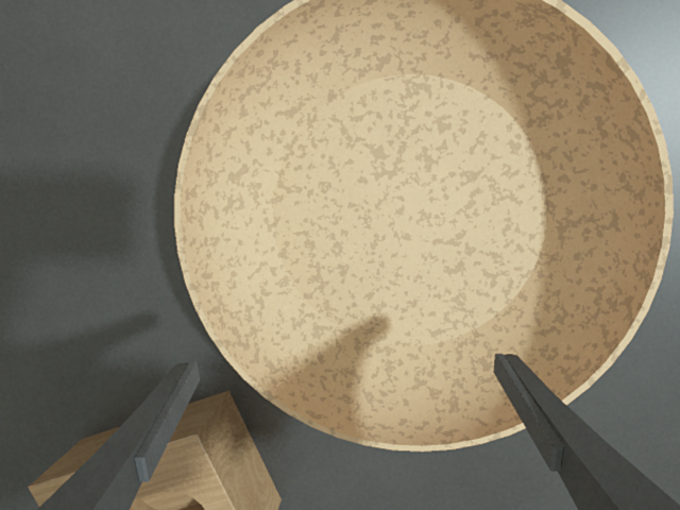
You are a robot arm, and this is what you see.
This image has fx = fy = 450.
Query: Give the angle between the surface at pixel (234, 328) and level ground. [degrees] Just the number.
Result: 76
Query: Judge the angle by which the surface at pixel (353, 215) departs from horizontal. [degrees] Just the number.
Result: 0
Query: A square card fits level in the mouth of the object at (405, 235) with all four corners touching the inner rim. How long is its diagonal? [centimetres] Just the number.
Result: 13.5
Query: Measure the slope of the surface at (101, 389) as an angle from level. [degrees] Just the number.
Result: 0
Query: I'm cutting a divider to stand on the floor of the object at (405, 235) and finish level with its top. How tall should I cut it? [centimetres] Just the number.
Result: 3.4
